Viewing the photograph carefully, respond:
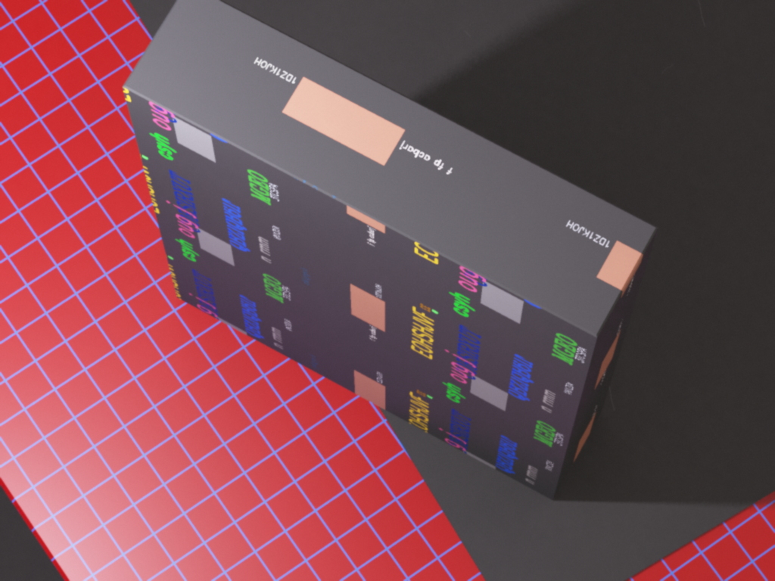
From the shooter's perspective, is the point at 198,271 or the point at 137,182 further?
the point at 137,182

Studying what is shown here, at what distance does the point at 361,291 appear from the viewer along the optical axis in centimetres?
117.1

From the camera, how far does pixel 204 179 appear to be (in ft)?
3.745

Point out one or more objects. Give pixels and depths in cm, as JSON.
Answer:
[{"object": "box", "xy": [384, 241], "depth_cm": 108.6}]

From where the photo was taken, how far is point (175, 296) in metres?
1.367

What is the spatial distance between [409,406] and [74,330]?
0.180 metres

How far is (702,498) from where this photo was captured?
4.378ft

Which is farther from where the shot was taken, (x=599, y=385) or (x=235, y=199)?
(x=599, y=385)

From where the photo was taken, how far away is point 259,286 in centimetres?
125.5

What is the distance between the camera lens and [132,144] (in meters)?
1.391

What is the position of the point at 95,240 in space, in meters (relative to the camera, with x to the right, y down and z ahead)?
(-0.149, -0.026, 1.376)

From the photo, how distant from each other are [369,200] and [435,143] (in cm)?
3.6

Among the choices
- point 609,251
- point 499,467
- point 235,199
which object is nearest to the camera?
point 609,251

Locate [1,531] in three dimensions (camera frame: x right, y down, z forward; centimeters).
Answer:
(-30.3, 19.0, 211.3)

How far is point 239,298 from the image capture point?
1297 millimetres

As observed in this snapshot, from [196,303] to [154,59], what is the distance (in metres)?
0.287

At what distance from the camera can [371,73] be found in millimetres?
1400

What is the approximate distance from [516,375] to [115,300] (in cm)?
28.3
